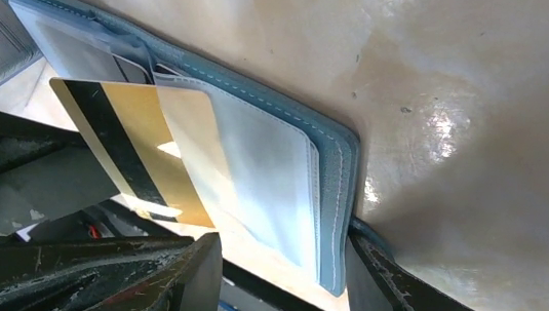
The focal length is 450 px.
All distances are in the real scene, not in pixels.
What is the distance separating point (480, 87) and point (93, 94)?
0.11m

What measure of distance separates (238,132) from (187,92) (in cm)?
1.9

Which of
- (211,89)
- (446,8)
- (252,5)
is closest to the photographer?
(446,8)

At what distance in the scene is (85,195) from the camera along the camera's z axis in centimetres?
18.4

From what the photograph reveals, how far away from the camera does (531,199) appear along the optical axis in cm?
8.6

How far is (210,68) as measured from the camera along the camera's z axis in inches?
4.97

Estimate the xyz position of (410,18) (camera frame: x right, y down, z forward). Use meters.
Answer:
(0.024, -0.024, 0.077)

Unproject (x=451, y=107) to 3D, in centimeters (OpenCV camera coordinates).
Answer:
(3.4, -0.9, 8.4)

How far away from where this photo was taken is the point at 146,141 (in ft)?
0.52

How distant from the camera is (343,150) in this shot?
110 millimetres

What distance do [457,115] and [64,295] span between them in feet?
0.42

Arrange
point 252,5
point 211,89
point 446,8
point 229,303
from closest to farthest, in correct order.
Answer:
point 446,8 → point 252,5 → point 211,89 → point 229,303

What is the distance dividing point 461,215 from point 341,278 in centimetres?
7.3

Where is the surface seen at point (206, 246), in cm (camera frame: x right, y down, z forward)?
(-1.9, 2.6, 12.4)

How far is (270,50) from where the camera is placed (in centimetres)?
10.9

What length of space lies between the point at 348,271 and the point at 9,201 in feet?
0.43

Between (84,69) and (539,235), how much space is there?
0.16 meters

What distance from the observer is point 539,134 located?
0.08 m

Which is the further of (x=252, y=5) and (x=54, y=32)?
(x=54, y=32)

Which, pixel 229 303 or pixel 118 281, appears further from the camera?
pixel 229 303

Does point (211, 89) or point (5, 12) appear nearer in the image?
point (211, 89)

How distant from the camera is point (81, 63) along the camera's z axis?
170mm

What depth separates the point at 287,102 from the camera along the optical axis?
0.12 m
